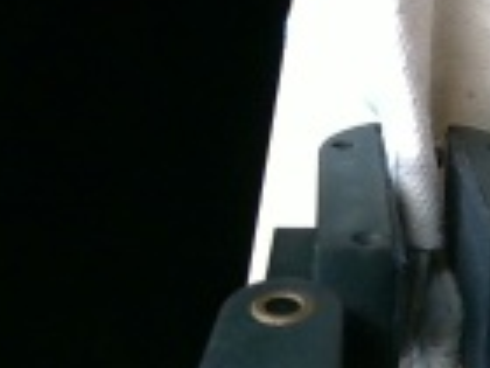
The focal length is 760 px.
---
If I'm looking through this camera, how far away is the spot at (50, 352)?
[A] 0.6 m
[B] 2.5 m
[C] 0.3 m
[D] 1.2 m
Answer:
[D]
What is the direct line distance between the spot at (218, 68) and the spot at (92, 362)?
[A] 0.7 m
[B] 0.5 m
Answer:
[B]
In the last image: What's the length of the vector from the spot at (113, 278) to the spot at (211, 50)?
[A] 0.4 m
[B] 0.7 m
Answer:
[A]
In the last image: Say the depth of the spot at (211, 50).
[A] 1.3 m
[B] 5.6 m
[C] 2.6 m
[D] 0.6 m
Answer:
[A]
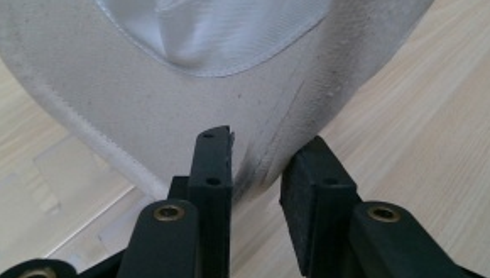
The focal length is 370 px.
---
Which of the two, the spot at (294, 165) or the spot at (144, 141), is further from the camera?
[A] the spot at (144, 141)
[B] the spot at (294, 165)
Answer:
[A]
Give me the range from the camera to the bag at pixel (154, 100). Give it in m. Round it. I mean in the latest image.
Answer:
0.2 m
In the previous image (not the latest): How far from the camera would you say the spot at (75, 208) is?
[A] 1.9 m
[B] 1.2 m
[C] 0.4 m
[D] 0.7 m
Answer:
[B]
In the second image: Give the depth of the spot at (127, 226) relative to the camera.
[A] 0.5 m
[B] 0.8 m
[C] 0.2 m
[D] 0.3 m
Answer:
[C]
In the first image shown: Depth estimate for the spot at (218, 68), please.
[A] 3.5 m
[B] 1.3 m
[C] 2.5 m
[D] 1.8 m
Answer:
[B]
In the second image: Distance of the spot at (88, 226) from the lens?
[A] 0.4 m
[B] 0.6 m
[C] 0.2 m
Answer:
[C]
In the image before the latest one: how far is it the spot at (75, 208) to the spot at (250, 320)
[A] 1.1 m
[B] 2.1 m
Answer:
[A]
